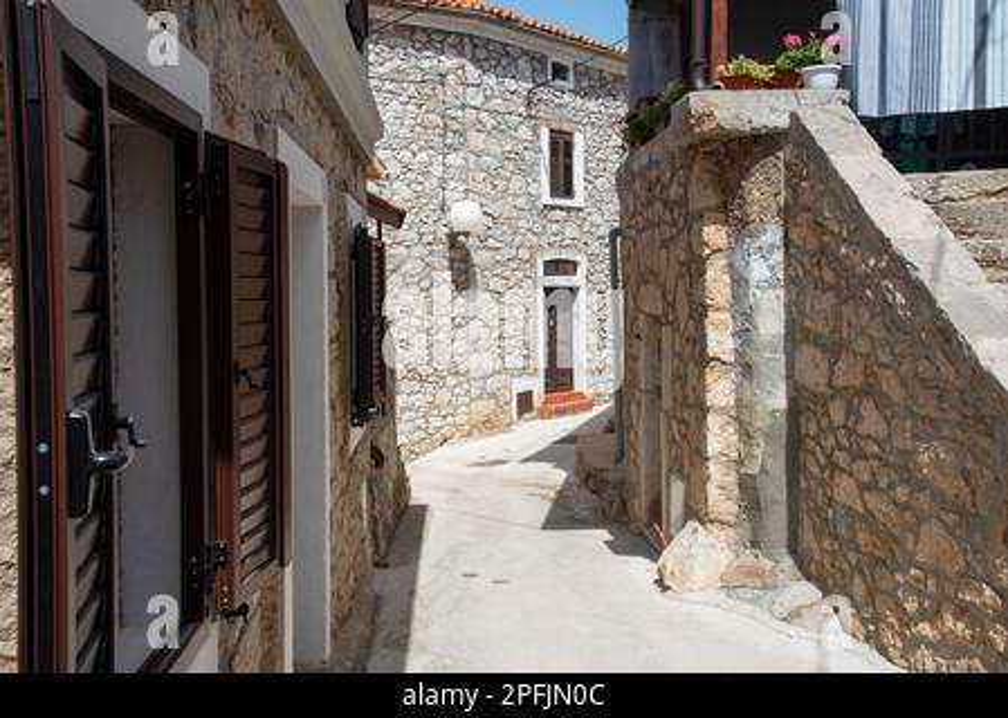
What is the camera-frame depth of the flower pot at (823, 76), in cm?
529.7
